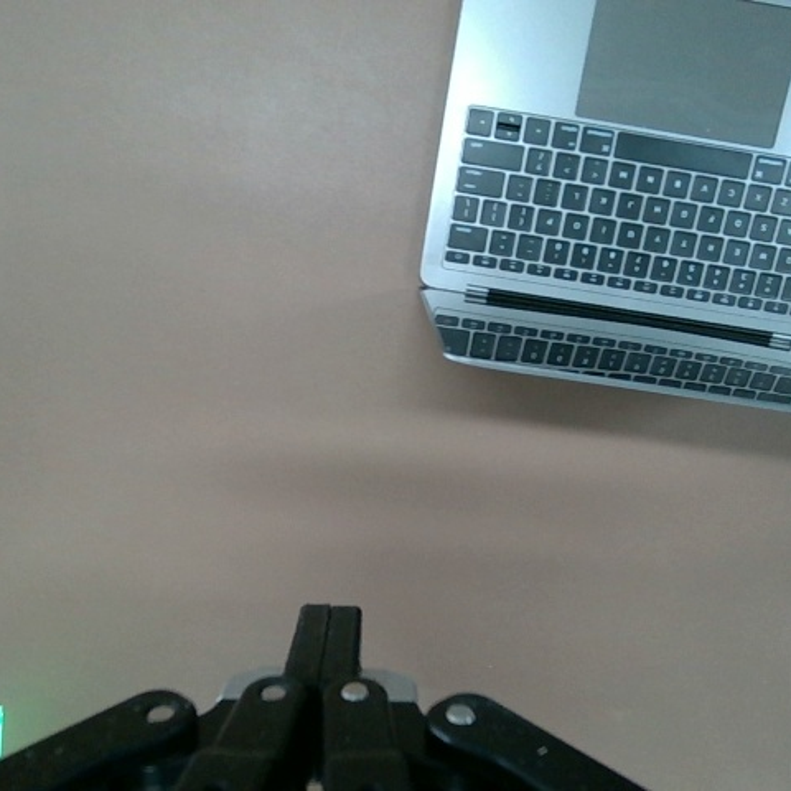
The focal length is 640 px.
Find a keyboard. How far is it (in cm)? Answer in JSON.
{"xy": [688, 223], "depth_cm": 42.8}
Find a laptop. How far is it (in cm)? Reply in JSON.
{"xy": [666, 168], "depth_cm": 42.1}
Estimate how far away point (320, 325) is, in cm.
44.8
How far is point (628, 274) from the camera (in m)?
0.435
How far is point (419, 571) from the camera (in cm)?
48.6
